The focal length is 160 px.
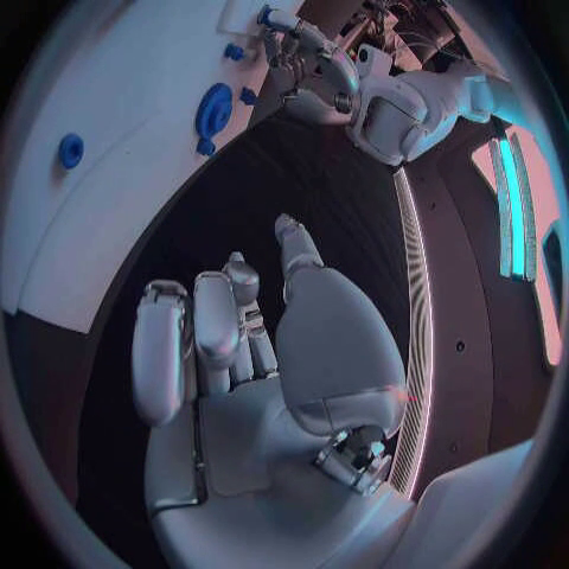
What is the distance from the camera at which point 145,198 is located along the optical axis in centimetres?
12.7

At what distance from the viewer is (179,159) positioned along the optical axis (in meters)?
0.151

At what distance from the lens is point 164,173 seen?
138 millimetres

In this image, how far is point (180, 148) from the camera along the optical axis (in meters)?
0.140

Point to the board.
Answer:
(107, 83)

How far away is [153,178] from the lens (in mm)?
124

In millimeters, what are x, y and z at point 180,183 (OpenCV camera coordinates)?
(-143, -117, 185)

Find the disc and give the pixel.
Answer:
(213, 109)

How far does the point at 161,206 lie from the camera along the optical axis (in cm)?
16.9

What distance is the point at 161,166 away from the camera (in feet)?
0.416

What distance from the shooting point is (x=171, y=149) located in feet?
0.413

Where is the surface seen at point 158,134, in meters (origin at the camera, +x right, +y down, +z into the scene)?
(-0.112, -0.111, 0.095)
